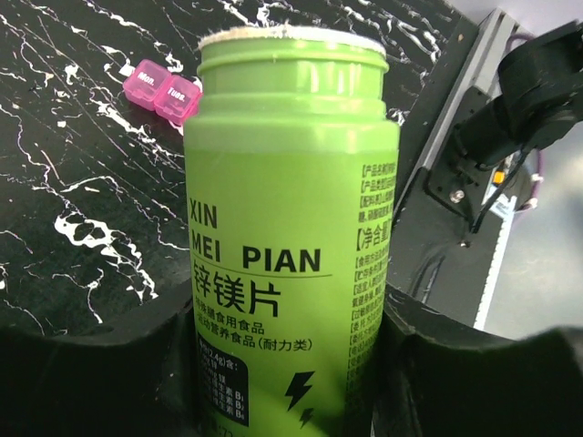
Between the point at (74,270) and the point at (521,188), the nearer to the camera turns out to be the point at (74,270).
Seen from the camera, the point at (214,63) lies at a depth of 7 centimeters.
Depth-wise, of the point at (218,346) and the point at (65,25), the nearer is the point at (218,346).
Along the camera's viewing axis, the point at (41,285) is 25 centimeters out.
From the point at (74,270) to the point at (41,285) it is 2 centimeters.
